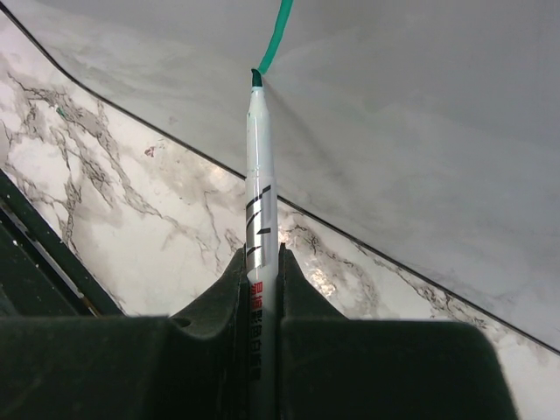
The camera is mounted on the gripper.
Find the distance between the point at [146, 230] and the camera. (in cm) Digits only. 26.0
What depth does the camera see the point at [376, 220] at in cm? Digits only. 23.0
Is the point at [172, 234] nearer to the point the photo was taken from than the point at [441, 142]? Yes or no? no
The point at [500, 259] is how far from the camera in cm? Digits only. 22.1
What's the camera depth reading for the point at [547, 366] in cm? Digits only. 22.8
